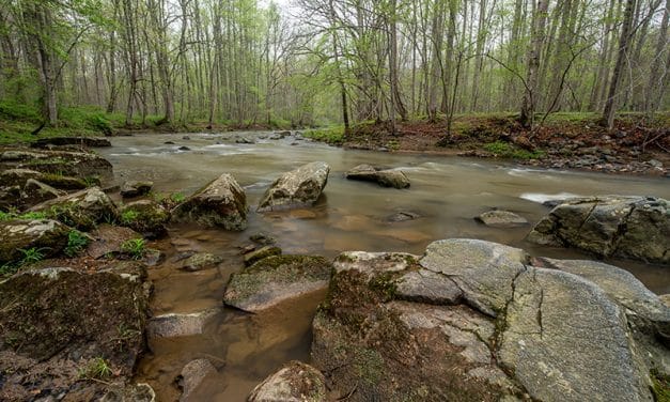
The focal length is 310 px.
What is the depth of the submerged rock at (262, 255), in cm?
342.2
